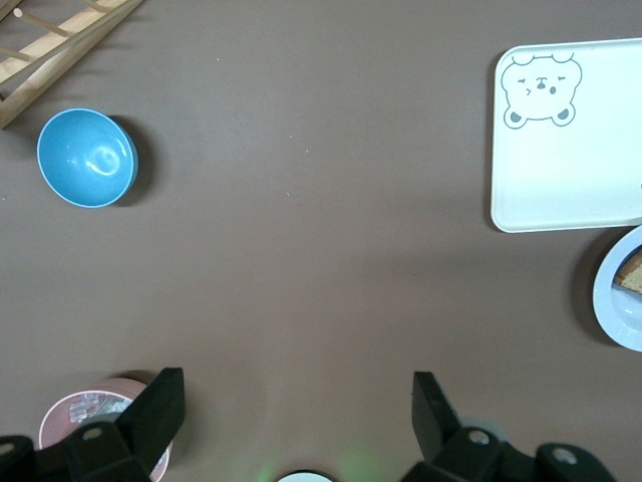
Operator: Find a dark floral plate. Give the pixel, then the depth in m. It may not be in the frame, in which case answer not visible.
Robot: not visible
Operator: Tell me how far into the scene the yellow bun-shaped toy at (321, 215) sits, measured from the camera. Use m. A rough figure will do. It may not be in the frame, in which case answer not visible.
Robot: not visible
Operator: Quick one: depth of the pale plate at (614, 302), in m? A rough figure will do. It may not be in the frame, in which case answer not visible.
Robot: 0.61 meters
